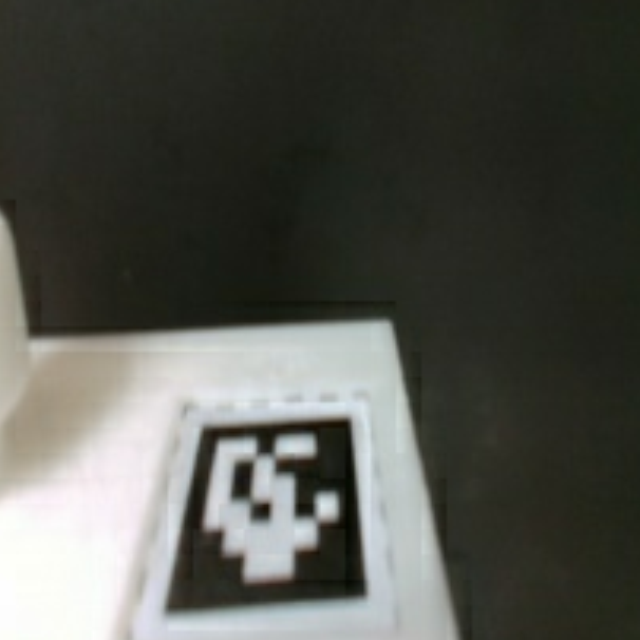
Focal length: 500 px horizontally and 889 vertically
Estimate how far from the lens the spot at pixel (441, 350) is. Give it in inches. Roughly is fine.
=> It's 5 inches away.
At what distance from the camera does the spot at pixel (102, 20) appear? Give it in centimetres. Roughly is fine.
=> 11 centimetres or so.
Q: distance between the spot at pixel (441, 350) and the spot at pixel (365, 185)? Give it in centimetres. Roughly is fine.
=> Straight line: 3 centimetres.
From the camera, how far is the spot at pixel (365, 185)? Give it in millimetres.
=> Looks like 125 millimetres.
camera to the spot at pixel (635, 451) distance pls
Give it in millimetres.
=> It's roughly 146 millimetres from the lens.
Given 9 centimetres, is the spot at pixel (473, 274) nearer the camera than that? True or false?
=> false
